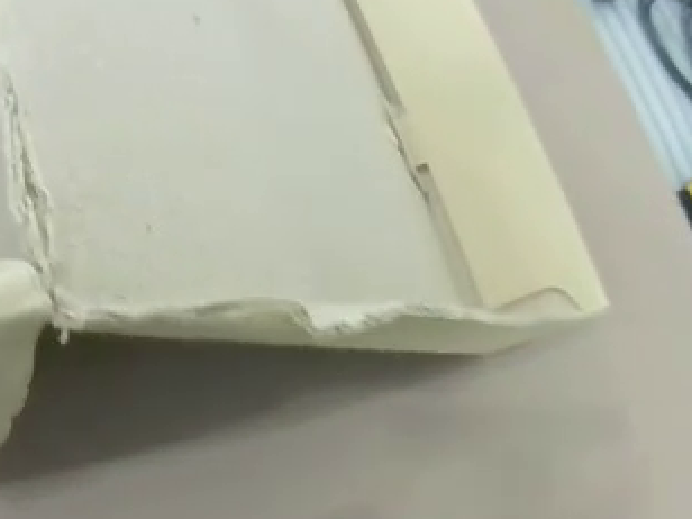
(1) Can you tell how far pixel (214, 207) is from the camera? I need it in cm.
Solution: Roughly 12.9 cm
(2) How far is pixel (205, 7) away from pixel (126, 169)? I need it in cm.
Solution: Roughly 6.5 cm
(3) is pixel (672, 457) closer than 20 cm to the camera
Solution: No
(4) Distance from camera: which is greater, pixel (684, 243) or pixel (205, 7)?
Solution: Pixel (684, 243)
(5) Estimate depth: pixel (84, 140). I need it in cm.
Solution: Roughly 10.6 cm
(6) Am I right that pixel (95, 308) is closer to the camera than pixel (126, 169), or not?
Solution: Yes
